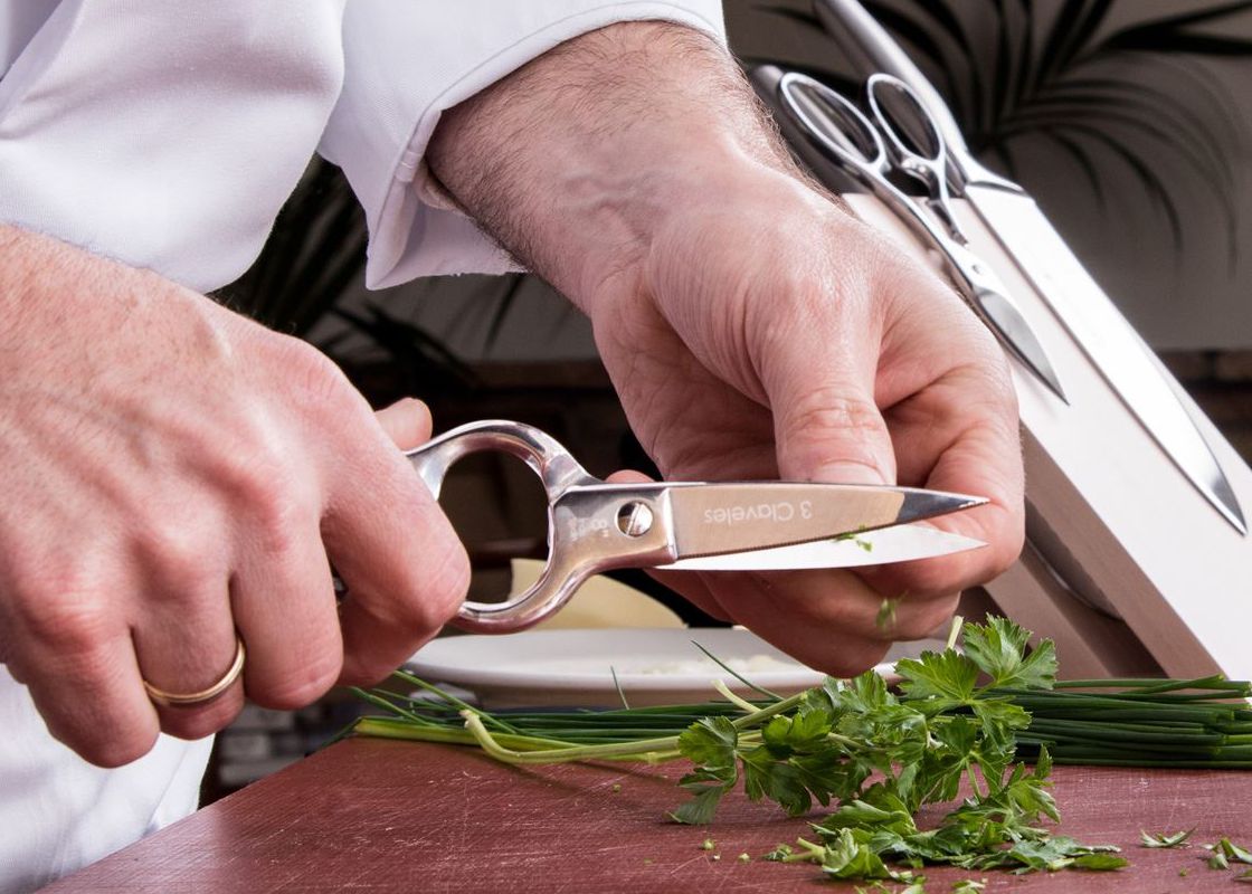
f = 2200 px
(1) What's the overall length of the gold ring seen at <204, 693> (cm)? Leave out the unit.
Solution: 2.1
